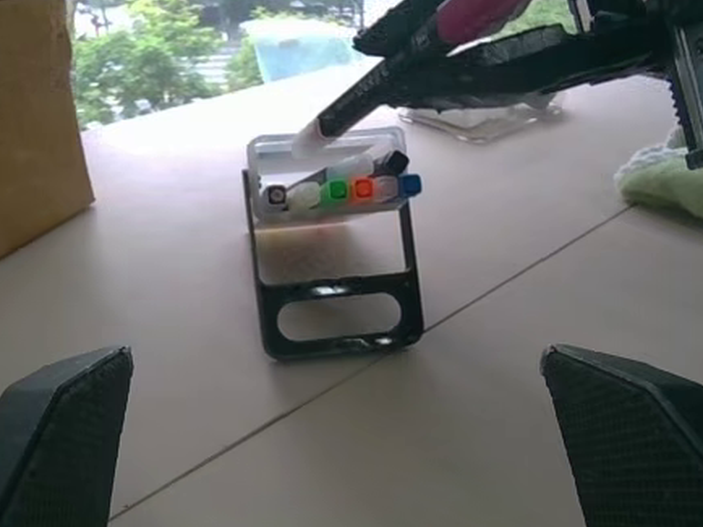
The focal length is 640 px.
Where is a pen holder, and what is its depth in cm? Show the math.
Position in the image: (277, 200)
Edge pixels: (328, 148), (343, 353)
Size in the image = sqrt((343 - 328)^2 + (353 - 148)^2) = 206 px
True size ≈ 9.2 cm
Depth = focal length * true size / size in the image = 640 * 9.2 / 206 = 28.6 cm
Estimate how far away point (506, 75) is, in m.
0.210
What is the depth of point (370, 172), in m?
0.264
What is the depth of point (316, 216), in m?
0.275
